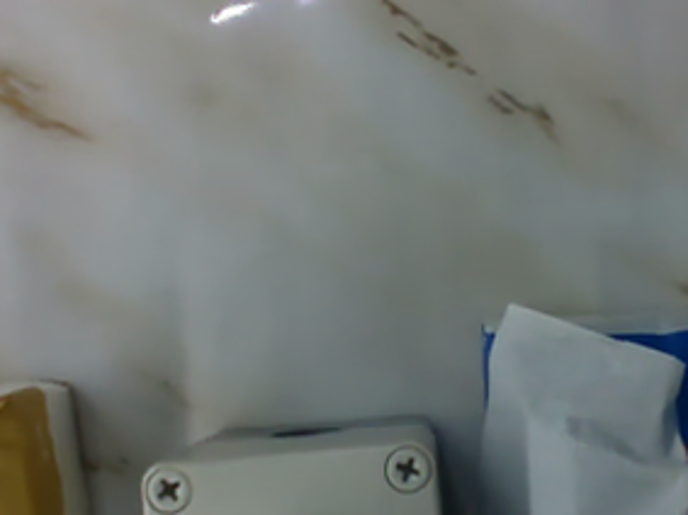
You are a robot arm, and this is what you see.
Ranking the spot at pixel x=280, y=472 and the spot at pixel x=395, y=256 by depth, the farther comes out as the spot at pixel x=395, y=256.
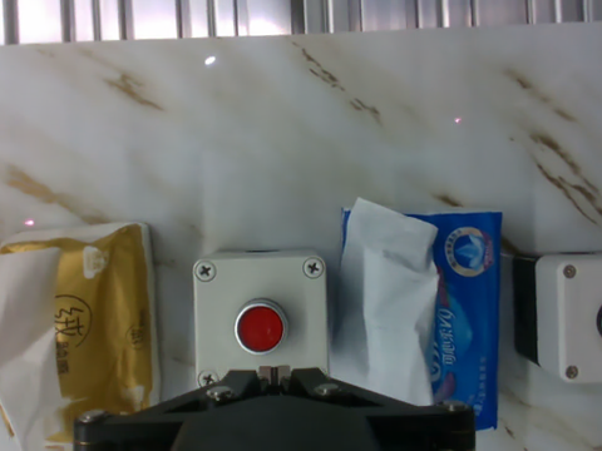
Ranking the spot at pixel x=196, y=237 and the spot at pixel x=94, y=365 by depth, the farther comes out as the spot at pixel x=196, y=237.
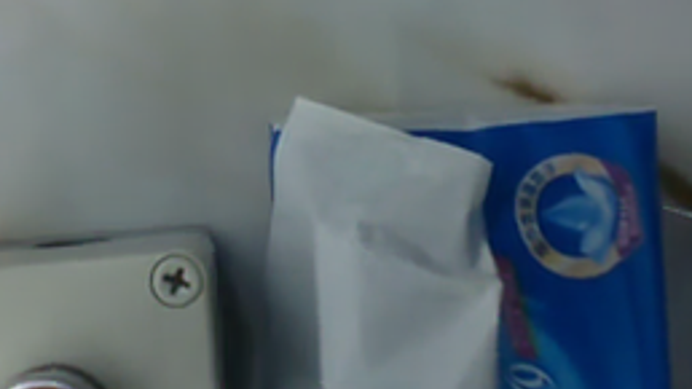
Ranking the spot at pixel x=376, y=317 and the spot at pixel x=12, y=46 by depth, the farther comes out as the spot at pixel x=12, y=46.
